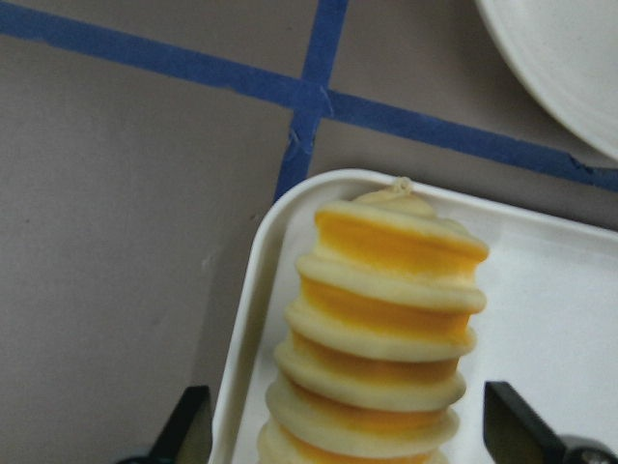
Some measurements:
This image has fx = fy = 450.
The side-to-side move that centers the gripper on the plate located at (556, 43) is 0.077 meters right.
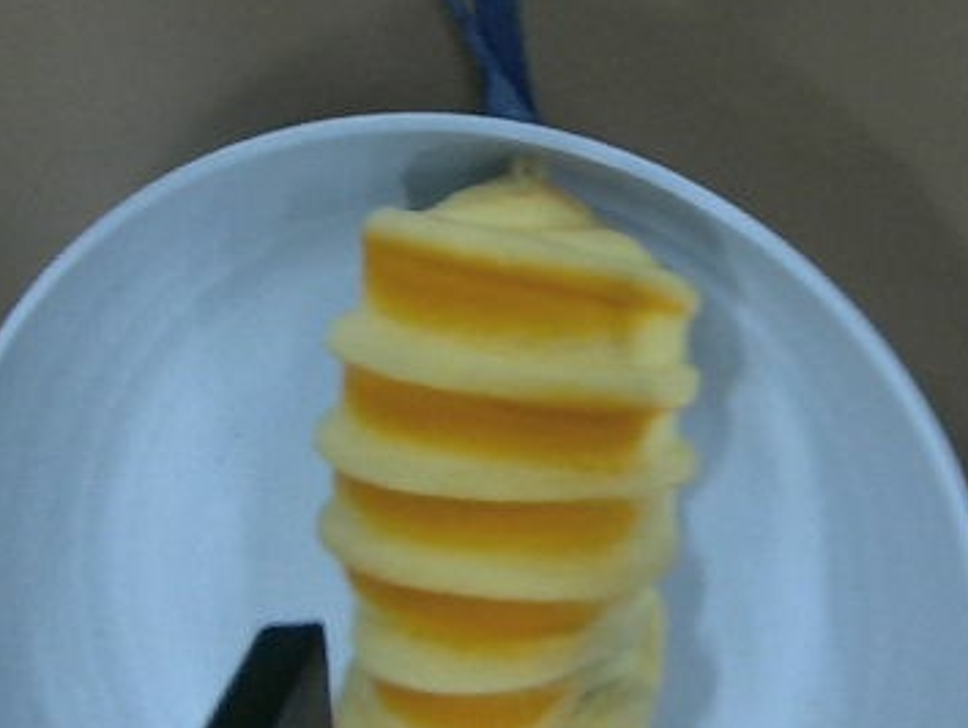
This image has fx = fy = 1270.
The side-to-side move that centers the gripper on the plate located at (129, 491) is 0.110 meters left.
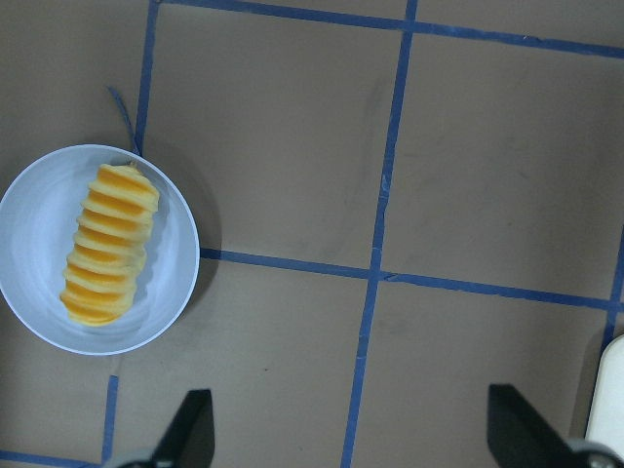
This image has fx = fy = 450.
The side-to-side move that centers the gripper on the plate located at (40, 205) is 0.281 meters left.
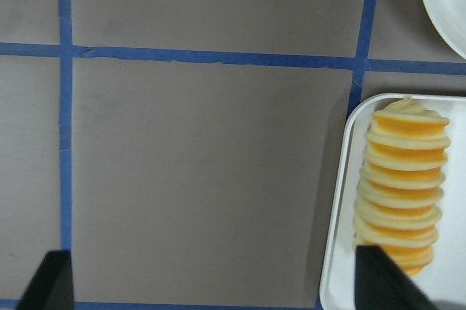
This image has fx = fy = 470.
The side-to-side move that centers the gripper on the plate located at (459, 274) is 0.250 meters right.
